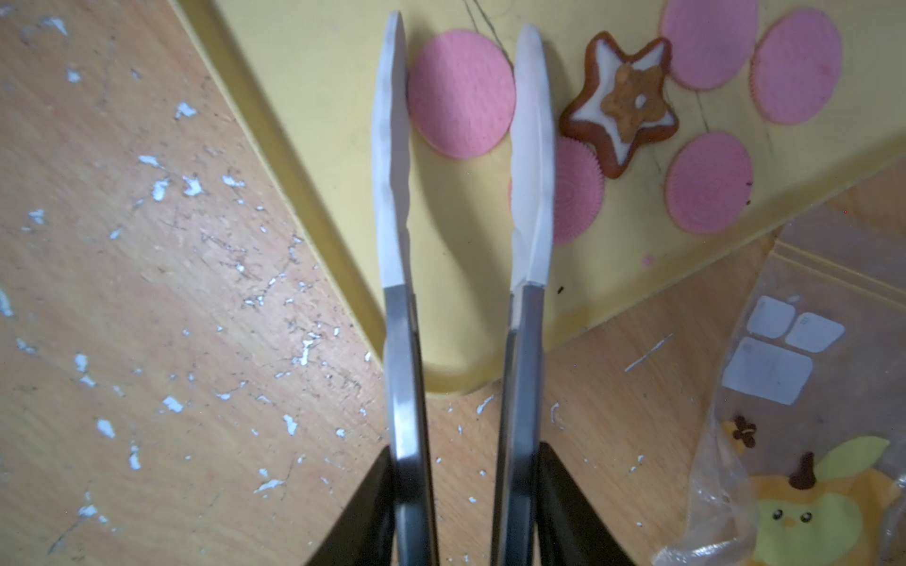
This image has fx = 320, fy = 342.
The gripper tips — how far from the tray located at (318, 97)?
Approximately 13.1 cm.
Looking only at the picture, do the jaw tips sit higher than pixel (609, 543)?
Yes.
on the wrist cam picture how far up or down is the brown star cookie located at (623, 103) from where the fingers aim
Up by 9.0 cm.
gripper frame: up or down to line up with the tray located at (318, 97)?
Up.
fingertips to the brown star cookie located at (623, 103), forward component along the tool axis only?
Approximately 7.6 cm.
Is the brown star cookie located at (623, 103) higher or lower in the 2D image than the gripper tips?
Higher.
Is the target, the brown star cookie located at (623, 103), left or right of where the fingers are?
Right.
